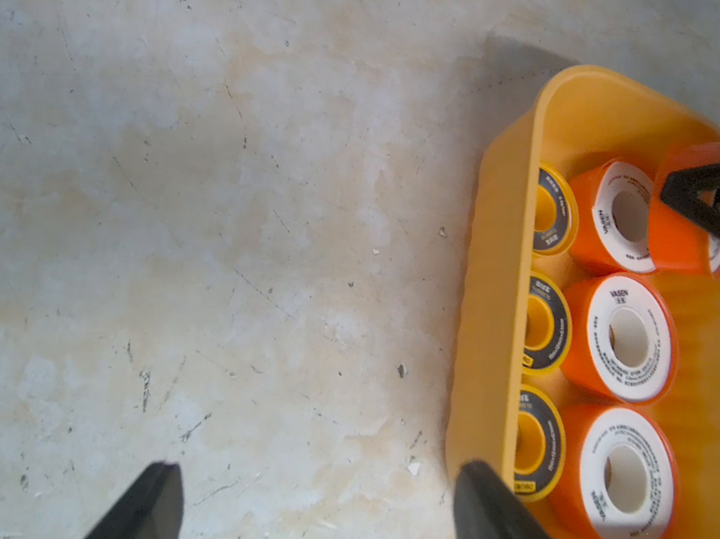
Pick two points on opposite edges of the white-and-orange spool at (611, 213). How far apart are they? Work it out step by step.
Real size ≈ 6.2 cm
Opposite edges: (610, 161), (613, 271)
Size in the image = √((613 − 610)² + (271 − 161)²) = 110 px
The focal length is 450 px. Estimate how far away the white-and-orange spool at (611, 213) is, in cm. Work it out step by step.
Distance from the camera = focal length × real size ÷ size in the image = 450 × 6.2 ÷ 110 = 25.4 cm
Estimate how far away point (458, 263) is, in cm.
27.1
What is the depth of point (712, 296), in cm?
26.5
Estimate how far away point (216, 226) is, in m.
0.234
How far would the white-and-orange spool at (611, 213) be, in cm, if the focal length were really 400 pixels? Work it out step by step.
Distance from the camera = focal length × real size ÷ size in the image = 400 × 6.2 ÷ 110 = 22.5 cm
